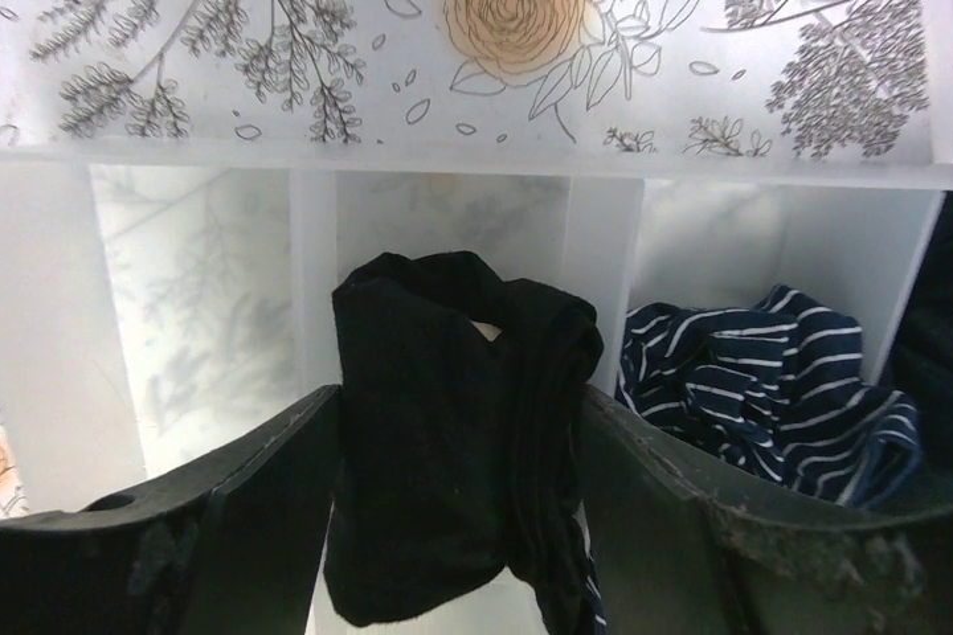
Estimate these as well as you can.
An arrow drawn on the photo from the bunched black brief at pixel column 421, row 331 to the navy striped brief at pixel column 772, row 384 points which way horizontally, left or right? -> Right.
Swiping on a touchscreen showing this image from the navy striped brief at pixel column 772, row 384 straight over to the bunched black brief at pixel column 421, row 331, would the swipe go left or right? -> Left.
